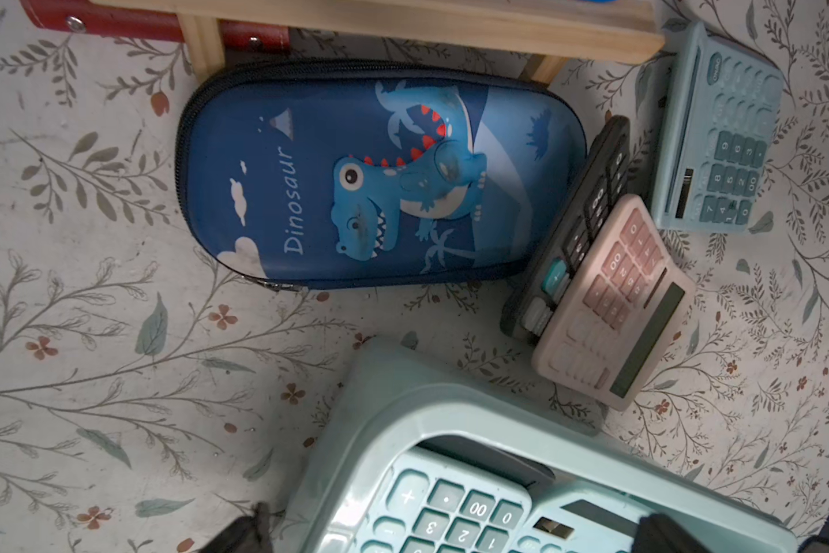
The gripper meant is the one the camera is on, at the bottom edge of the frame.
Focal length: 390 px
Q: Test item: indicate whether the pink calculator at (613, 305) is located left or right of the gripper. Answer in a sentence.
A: From the hand's current position, the pink calculator at (613, 305) is to the right.
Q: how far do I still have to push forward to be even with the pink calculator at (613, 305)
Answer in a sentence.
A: Along where the gripper points, the separation between its tips and the pink calculator at (613, 305) is 177 mm.
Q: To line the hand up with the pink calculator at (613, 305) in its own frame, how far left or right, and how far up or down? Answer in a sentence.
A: To center the pink calculator at (613, 305) on the tool axis, the gripper moves 114 mm right and 27 mm down.
